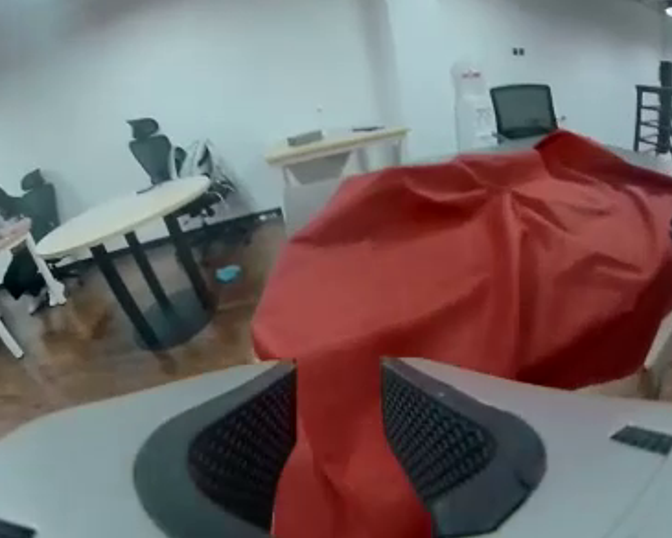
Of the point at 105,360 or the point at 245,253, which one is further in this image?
the point at 245,253

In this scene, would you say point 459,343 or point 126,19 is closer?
point 459,343

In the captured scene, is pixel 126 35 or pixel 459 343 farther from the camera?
pixel 126 35

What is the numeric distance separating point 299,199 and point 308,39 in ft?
7.307

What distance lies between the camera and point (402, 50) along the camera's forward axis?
6.566ft

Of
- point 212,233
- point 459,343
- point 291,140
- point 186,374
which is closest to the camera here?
point 459,343

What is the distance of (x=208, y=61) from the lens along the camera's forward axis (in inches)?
75.23

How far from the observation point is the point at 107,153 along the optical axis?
2.111 meters

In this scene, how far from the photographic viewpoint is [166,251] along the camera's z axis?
2.584 meters

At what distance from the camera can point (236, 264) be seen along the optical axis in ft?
7.016

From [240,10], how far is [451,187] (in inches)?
103.33

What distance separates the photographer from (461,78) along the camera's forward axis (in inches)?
91.98

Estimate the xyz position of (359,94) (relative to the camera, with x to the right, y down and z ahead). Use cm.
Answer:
(23.2, -169.5, 236.3)

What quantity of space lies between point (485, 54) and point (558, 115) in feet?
5.258

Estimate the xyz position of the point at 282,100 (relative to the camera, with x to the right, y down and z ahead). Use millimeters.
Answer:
(-514, -1549, 2248)

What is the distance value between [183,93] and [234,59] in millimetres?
564

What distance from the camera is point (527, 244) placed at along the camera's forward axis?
387mm

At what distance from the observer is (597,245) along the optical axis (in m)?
0.338

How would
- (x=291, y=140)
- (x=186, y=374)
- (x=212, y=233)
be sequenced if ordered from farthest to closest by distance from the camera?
(x=212, y=233) → (x=291, y=140) → (x=186, y=374)

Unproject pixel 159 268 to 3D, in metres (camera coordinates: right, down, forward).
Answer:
(-1.591, 0.039, 2.300)

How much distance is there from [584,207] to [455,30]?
3.067 m

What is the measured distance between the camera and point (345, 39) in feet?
6.693

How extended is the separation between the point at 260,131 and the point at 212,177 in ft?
2.277
